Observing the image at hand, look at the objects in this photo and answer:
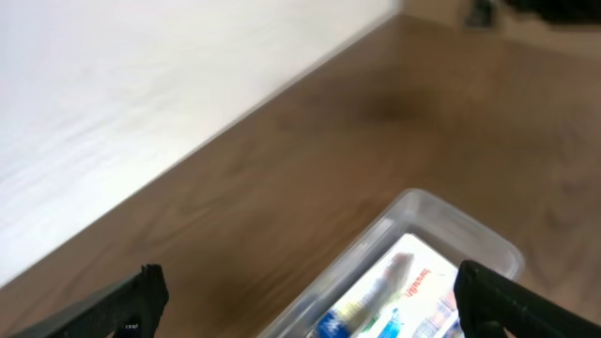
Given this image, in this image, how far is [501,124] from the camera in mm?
590

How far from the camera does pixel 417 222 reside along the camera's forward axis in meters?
0.46

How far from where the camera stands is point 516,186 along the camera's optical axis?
0.49 meters

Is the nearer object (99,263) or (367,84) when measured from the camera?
(99,263)

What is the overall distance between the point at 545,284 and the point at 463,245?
0.10 metres

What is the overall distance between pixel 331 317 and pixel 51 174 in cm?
43.8

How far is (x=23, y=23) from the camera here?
345 millimetres

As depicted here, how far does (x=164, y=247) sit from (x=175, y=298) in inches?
3.49

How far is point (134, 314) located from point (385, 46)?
0.90m

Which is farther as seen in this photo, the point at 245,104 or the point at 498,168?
the point at 245,104

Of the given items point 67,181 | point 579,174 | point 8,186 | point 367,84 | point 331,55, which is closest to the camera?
point 8,186

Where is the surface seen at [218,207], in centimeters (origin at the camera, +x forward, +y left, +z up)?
(51.9, 14.4, -6.3)

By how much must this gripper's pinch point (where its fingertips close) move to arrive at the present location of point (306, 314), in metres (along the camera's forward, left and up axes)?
(0.288, -0.005, -0.149)

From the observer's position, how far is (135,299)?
7.9 cm

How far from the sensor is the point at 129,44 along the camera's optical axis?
0.42 m

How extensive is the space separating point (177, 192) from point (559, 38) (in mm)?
905

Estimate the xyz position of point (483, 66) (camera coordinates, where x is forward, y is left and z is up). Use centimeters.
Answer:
(73.4, -43.7, 25.2)

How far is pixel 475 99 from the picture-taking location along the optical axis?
2.124 feet

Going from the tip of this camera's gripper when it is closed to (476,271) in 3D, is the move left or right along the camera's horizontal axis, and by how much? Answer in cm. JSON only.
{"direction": "right", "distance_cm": 4.9}

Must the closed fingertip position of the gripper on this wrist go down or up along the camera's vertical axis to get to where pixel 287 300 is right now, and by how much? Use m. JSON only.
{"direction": "down", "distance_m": 0.140}

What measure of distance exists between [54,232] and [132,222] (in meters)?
0.11

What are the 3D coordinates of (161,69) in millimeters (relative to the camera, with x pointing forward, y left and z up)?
(468, 220, 155)

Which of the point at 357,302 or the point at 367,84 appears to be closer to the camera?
the point at 357,302

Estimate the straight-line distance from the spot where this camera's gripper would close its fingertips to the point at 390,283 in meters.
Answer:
0.32

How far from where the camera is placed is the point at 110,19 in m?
0.39

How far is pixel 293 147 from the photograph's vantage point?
1.975 feet

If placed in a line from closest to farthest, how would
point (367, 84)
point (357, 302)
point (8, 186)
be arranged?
point (357, 302)
point (8, 186)
point (367, 84)
